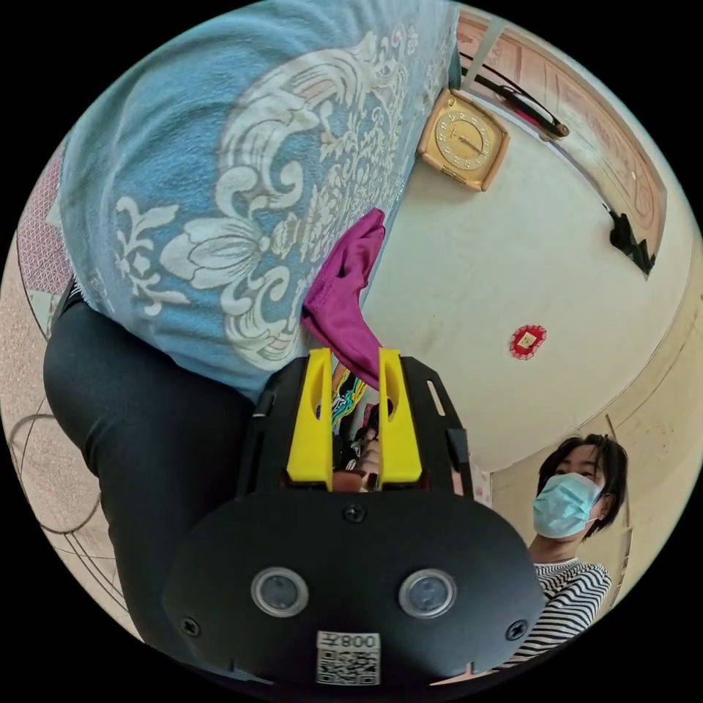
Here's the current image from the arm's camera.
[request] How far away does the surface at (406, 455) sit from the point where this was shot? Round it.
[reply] 7 centimetres
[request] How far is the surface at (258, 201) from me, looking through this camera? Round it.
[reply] 6 centimetres
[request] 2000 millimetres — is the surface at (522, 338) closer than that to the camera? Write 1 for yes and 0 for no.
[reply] 1
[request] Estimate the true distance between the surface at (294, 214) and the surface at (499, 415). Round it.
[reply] 232 centimetres
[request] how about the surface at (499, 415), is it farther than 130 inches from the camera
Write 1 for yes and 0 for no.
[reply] 0
